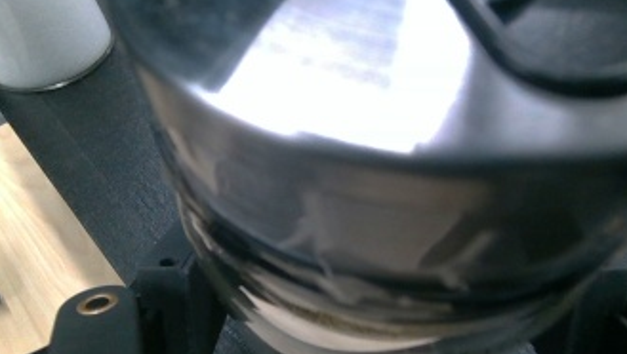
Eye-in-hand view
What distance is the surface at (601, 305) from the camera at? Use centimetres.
6.7 cm
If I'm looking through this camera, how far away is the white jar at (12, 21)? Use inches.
6.4 in
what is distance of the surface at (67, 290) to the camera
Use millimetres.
348 mm
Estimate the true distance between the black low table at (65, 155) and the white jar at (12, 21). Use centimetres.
5.4 cm
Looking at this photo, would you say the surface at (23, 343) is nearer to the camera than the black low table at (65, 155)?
no
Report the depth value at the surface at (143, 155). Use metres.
0.168 m
